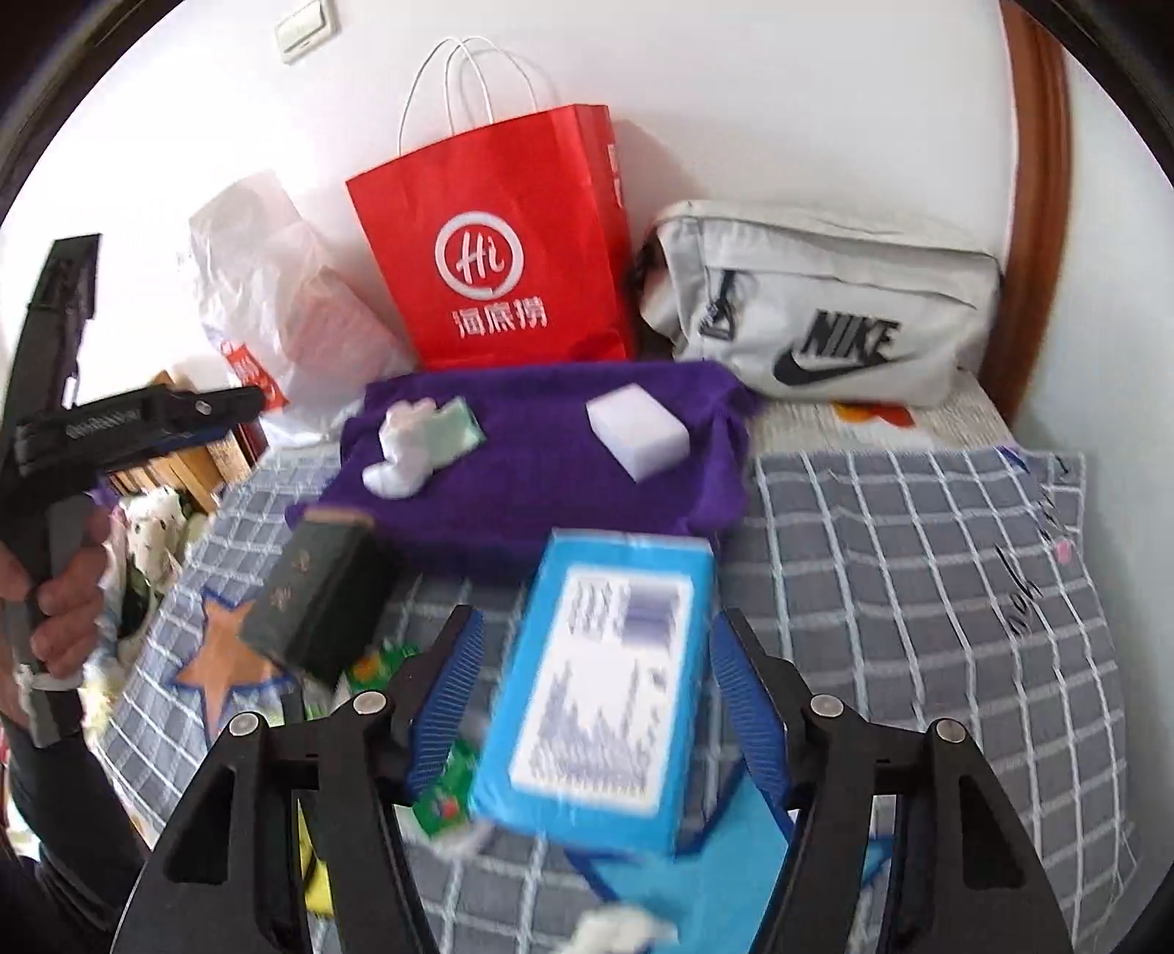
The grey checked cloth seen at 927,588 stays where it is. Does the white sponge seen at 633,425 need to be moved left or right to reach it?
Right
To end up at the grey checked cloth seen at 927,588, should the purple towel seen at 483,518 be nudged left or right?
Right
which direction does the grey checked cloth seen at 927,588 need to be dragged to reach the red bag seen at 495,230, right or left?
Left
